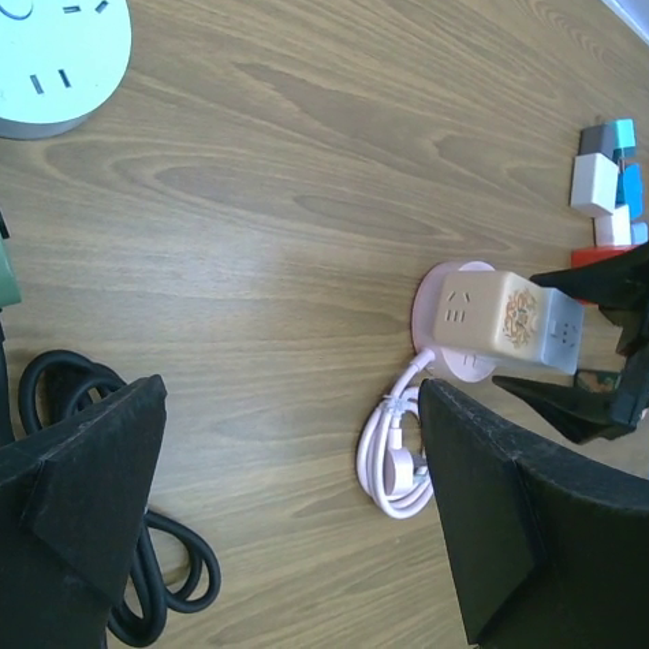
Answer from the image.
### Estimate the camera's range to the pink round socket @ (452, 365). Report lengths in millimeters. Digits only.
424

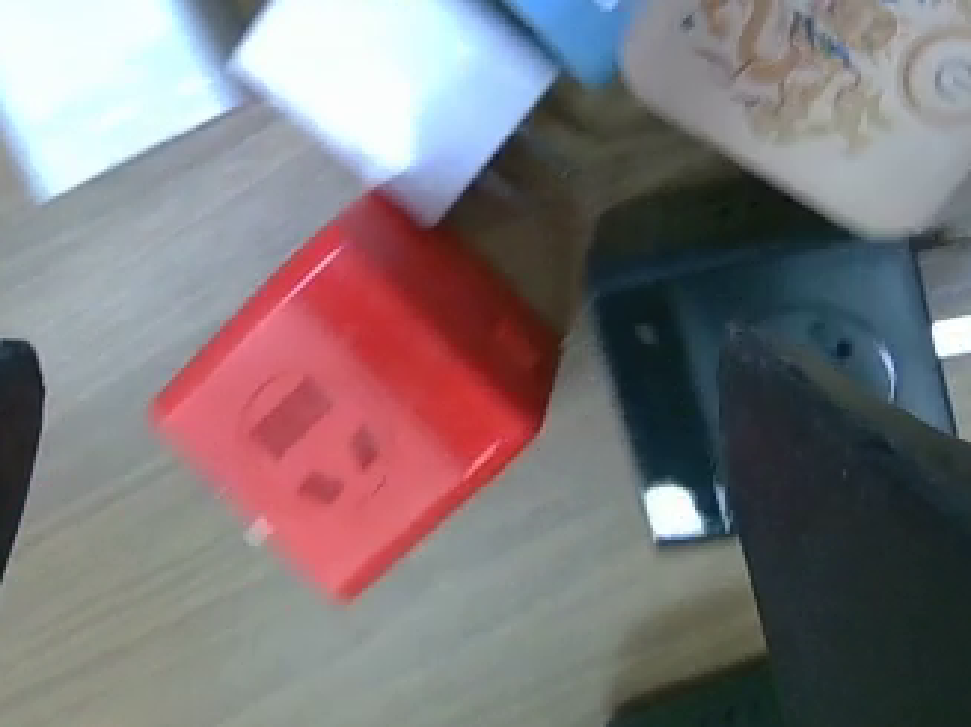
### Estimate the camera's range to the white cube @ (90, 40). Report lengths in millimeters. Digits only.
251

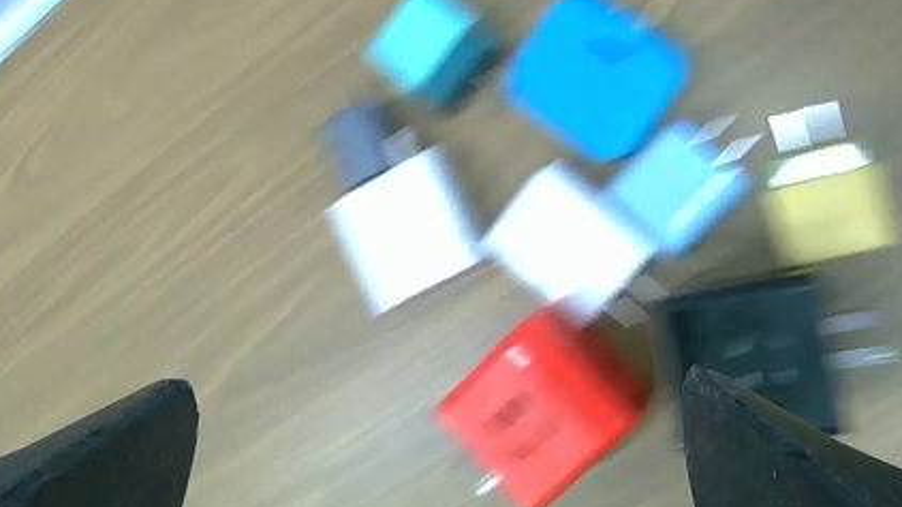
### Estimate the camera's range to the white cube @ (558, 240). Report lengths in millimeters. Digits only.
355

